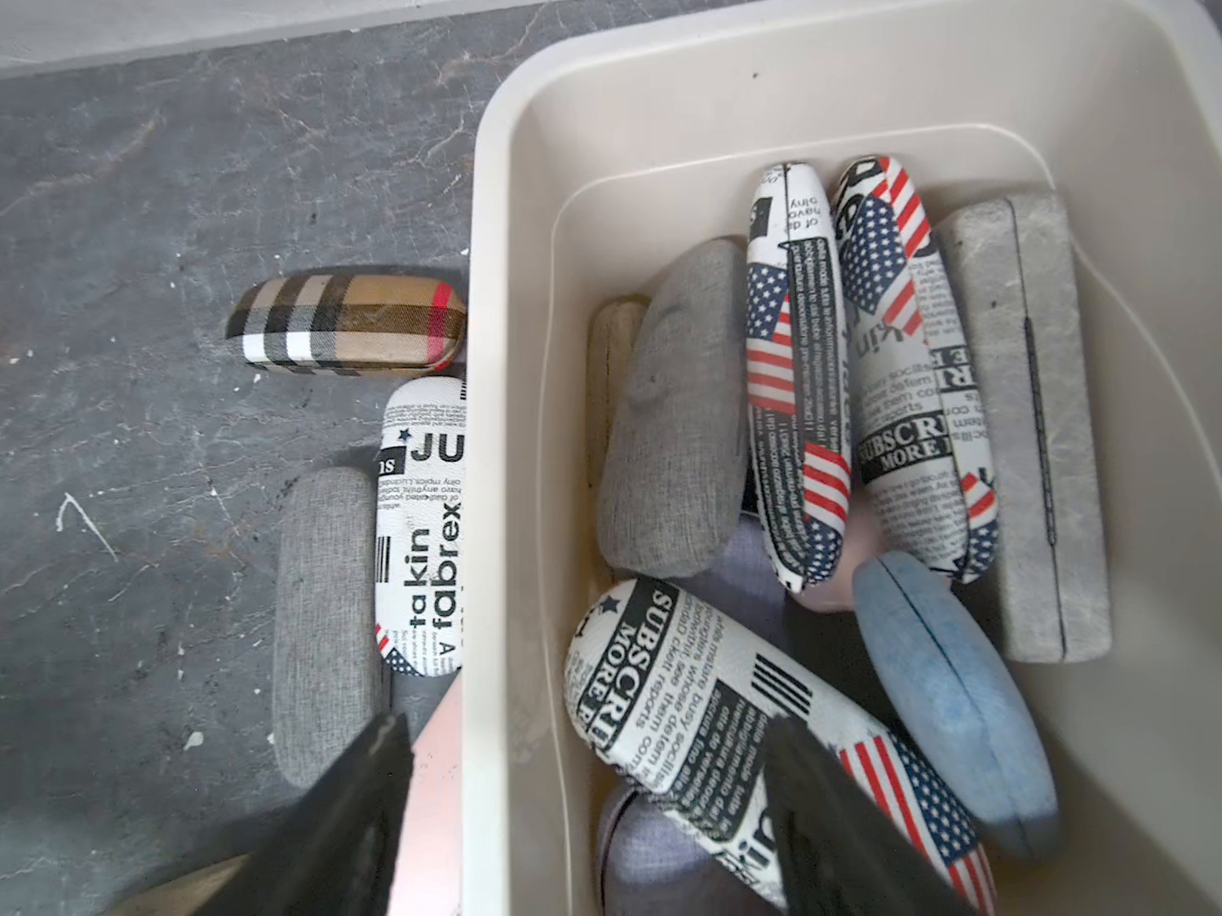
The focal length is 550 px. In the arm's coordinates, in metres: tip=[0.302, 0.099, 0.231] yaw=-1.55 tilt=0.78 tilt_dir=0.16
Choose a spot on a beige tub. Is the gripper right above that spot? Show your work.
Beige tub: pixel (498, 360)
Where the gripper would land: (633, 685)
Offset right in the picture ≈ -0.038 m
Offset up in the picture ≈ 0.089 m
Picture right, in the arm's axes = (cos(yaw), sin(yaw)) = (cos(-1.55), sin(-1.55)) = (0.021, -1.000)
Picture up, in the arm's axes = (-sin(yaw), cos(yaw)) = (1.000, 0.021)
Move = offset right * picture right + offset up * picture up = -0.038 * (0.021, -1.000) + 0.089 * (1.000, 0.021) = (0.088, 0.040) m
Target = tip + move = (0.302, 0.099) + (0.088, 0.040) = (0.390, 0.139) m
Distance to move = sqrt(0.088^2 + 0.040^2) = 0.097 m
Lined up (within 0.02 m)? 0.097 >= 0.02, so no
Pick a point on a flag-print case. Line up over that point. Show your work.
Flag-print case: pixel (794, 378)
Where the gripper would land: (633, 685)
Offset right in the picture ≈ 0.060 m
Offset up in the picture ≈ 0.099 m
Picture right, in the arm's axes = (cos(yaw), sin(yaw)) = (cos(-1.55), sin(-1.55)) = (0.021, -1.000)
Picture up, in the arm's axes = (-sin(yaw), cos(yaw)) = (1.000, 0.021)
Move = offset right * picture right + offset up * picture up = 0.060 * (0.021, -1.000) + 0.099 * (1.000, 0.021) = (0.100, -0.058) m
Target = tip + move = (0.302, 0.099) + (0.100, -0.058) = (0.402, 0.041) m
Distance to move = sqrt(0.100^2 + (-0.058)^2) = 0.116 m
Lined up to begin with (within 0.02 m)? 0.116 >= 0.02, so no
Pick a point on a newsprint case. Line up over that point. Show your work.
Newsprint case: pixel (706, 717)
Where the gripper would land: (633, 685)
Offset right in the picture ≈ 0.022 m
Offset up in the picture ≈ -0.008 m
Picture right, in the arm's axes = (cos(yaw), sin(yaw)) = (cos(-1.55), sin(-1.55)) = (0.021, -1.000)
Picture up, in the arm's axes = (-sin(yaw), cos(yaw)) = (1.000, 0.021)
Move = offset right * picture right + offset up * picture up = 0.022 * (0.021, -1.000) + (-0.008) * (1.000, 0.021) = (-0.008, -0.022) m
Target = tip + move = (0.302, 0.099) + (-0.008, -0.022) = (0.294, 0.077) m
Distance to move = sqrt((-0.008)^2 + (-0.022)^2) = 0.023 m
Lined up to begin with (within 0.02 m)? 0.023 >= 0.02, so no
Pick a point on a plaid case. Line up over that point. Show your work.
Plaid case: pixel (350, 324)
Where the gripper would land: (633, 685)
Offset right in the picture ≈ -0.181 m
Offset up in the picture ≈ 0.181 m
Picture right, in the arm's axes = (cos(yaw), sin(yaw)) = (cos(-1.55), sin(-1.55)) = (0.021, -1.000)
Picture up, in the arm's axes = (-sin(yaw), cos(yaw)) = (1.000, 0.021)
Move = offset right * picture right + offset up * picture up = -0.181 * (0.021, -1.000) + 0.181 * (1.000, 0.021) = (0.177, 0.185) m
Target = tip + move = (0.302, 0.099) + (0.177, 0.185) = (0.479, 0.284) m
Distance to move = sqrt(0.177^2 + 0.185^2) = 0.256 m
Lined up to begin with (within 0.02 m)? 0.256 >= 0.02, so no
